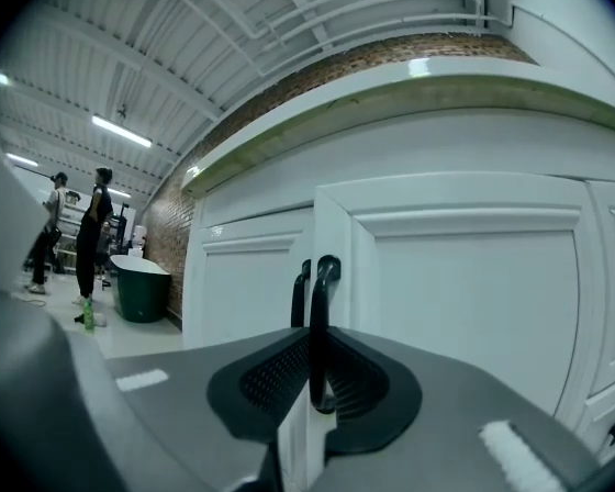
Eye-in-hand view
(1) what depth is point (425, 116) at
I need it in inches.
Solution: The depth is 4.8 in.
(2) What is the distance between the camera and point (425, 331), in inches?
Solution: Maybe 4.3 in.
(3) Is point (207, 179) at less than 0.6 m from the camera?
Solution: yes
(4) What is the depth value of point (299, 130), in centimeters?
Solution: About 18.3 cm from the camera.
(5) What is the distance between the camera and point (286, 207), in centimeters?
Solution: Close to 19.6 cm.
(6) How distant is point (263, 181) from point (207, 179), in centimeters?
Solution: 15.4 cm or so.
